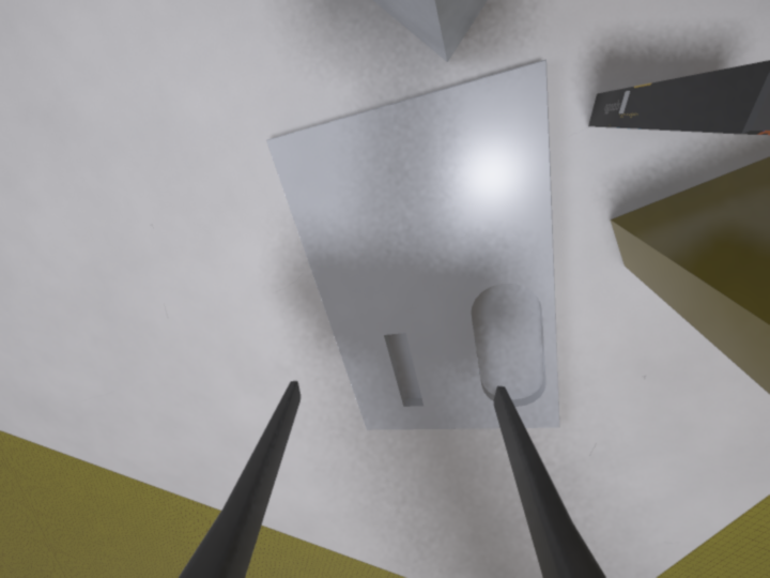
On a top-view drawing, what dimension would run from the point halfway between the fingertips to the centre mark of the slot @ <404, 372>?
5.3 cm
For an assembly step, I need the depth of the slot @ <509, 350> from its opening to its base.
0.7 cm
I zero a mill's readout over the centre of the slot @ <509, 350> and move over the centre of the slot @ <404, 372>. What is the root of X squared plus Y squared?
6.7 cm
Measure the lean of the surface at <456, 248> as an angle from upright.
90°
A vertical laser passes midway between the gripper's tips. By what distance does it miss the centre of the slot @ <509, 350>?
6.2 cm
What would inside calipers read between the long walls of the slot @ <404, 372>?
1.4 cm
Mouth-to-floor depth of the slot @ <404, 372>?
0.8 cm
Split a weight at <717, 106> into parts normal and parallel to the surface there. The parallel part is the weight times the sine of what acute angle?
90°
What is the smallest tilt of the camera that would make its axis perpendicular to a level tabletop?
29°
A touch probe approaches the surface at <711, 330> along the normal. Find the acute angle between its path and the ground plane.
0°
